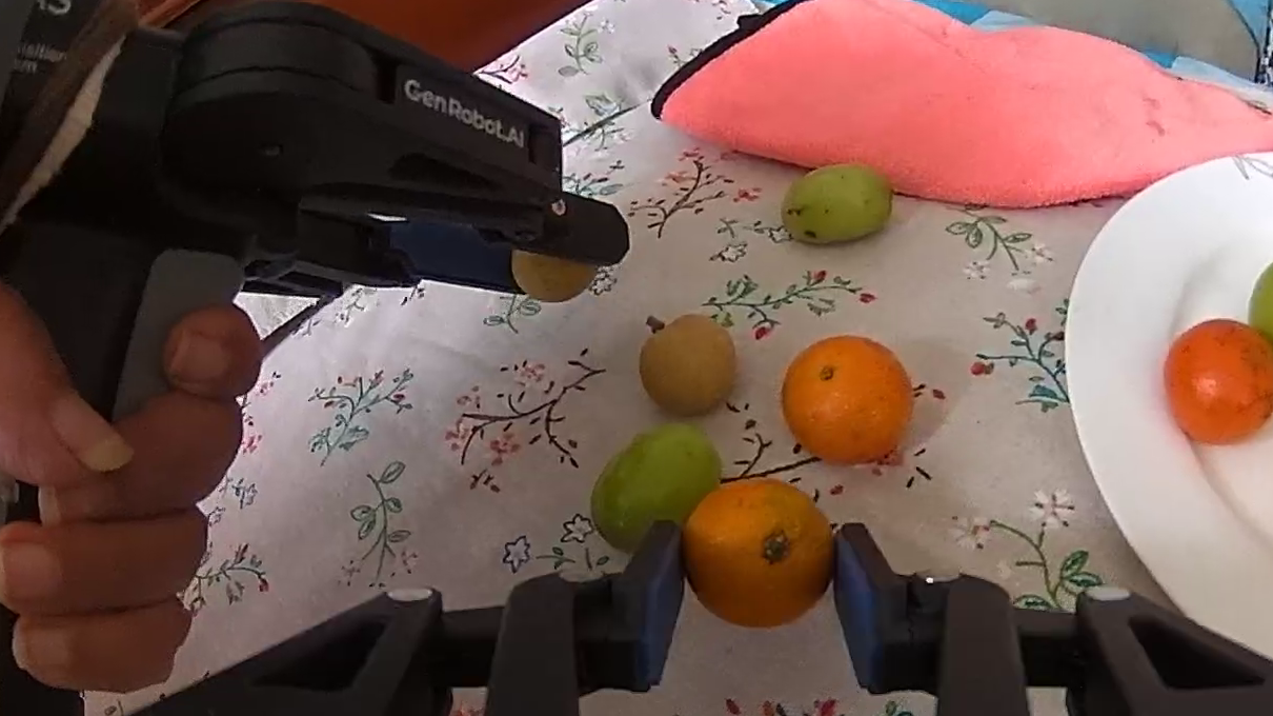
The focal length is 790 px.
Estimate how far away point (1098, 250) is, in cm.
21.6
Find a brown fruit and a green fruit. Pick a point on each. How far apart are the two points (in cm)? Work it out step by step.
Brown fruit: at (686, 364), depth ≈ 21.7 cm
Green fruit: at (837, 201), depth ≈ 25.4 cm
Gap across the image ≈ 7.1 cm
Depth gap = 25.4 - 21.7 = 3.7 cm
Distance = √(gap across the image² + depth gap²) = √(7.1² + 3.7²) = 8.0 cm
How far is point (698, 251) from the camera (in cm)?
27.8
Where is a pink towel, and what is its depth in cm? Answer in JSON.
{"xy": [974, 107], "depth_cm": 26.8}
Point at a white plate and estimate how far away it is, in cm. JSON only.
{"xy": [1163, 490], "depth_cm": 16.5}
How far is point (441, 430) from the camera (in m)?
0.246
